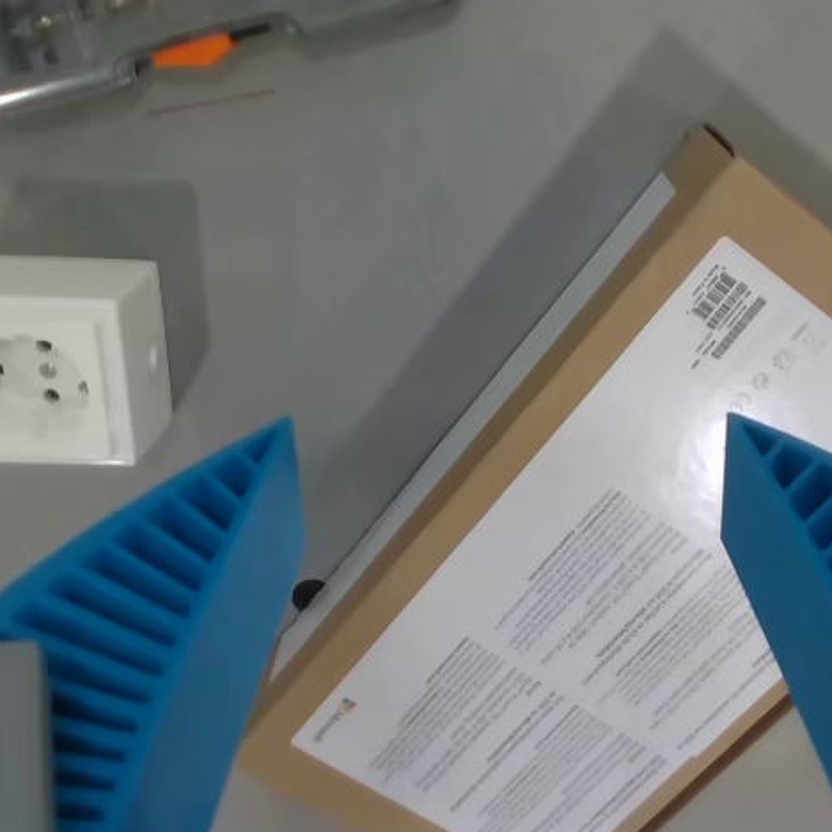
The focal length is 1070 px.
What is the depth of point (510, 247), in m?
0.390
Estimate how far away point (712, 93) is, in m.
0.369
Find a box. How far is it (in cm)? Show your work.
Position in the image: (543, 660)
Opposite edges: (470, 443), (783, 700)
Size in pixels = √((783 − 470)² + (700 − 443)²) = 405 px
Actual size ≈ 15.4 cm
Depth = focal length × actual size ÷ size in pixels = 1070 × 15.4 ÷ 405 = 40.7 cm
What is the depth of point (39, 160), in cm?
37.4
